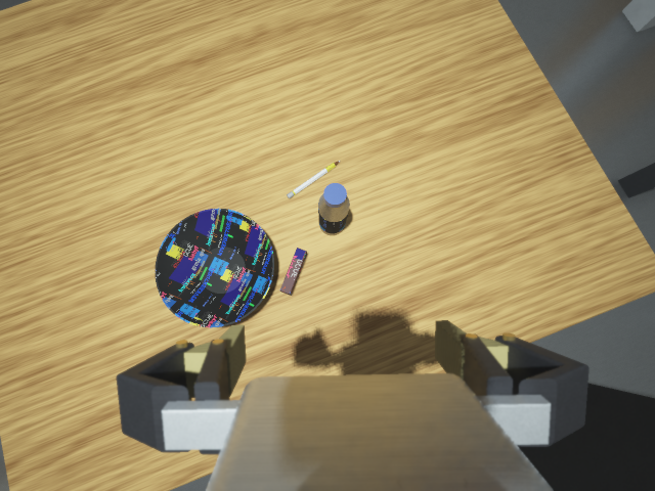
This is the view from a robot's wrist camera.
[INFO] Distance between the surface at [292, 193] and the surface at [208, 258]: 18cm
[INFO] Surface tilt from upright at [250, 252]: 52 degrees
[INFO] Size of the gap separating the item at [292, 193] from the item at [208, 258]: 8cm
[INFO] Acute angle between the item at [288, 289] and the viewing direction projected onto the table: 16 degrees
